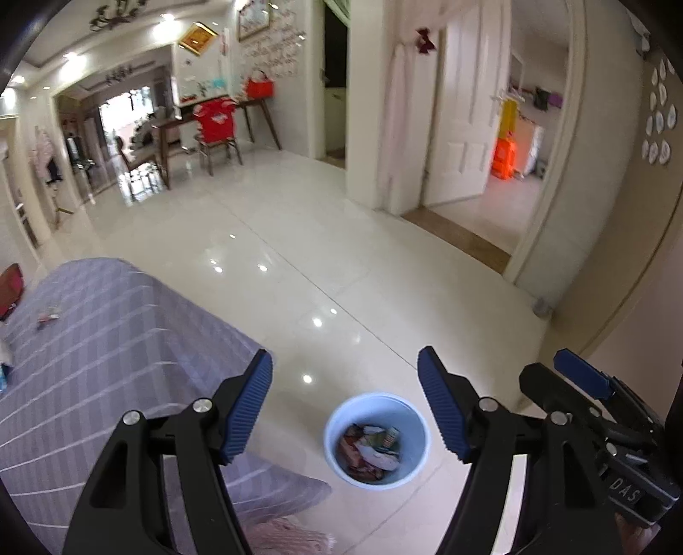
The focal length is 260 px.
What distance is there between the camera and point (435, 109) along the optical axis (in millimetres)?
1238

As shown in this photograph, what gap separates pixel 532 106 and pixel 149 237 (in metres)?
4.653

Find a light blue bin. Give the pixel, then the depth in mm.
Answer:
[376, 440], 651 mm

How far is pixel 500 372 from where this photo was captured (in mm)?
843

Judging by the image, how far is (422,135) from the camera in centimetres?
132.1

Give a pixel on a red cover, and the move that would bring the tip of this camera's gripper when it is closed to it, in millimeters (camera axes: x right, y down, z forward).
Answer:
(216,128), offset (-1213, -1524, 1813)

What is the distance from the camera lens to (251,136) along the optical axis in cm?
297.3

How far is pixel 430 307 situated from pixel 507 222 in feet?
3.948

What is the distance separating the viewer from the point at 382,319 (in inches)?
40.53

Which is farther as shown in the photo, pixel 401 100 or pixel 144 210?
pixel 144 210

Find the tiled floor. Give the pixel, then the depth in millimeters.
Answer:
(299, 239), 1413 millimeters

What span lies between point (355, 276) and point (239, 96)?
285.4cm

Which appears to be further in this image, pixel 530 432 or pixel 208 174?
pixel 208 174

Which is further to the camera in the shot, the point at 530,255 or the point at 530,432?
the point at 530,255

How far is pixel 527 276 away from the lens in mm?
1121

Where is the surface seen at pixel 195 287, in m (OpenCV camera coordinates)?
(-0.726, 0.006, 1.139)

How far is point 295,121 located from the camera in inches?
90.06

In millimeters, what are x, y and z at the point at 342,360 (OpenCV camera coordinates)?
(-8, 262, 897)

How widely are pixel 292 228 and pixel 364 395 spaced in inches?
45.36

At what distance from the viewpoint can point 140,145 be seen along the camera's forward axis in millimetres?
3632
